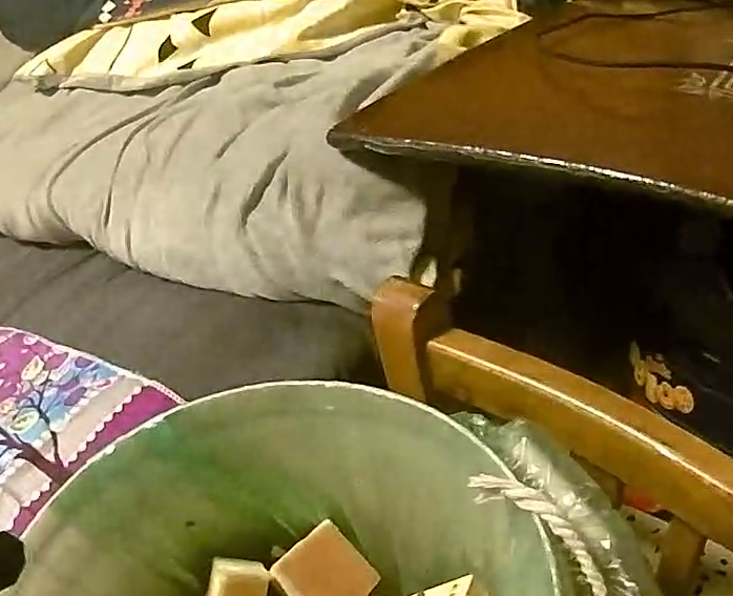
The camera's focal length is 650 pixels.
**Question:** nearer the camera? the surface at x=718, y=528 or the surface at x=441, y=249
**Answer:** the surface at x=718, y=528

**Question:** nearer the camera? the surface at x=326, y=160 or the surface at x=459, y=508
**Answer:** the surface at x=459, y=508

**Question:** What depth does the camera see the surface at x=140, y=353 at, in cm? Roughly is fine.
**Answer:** 46 centimeters

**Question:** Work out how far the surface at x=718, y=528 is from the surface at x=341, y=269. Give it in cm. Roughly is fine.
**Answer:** 28 centimeters

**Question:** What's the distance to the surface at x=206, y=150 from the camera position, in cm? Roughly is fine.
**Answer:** 50 centimeters

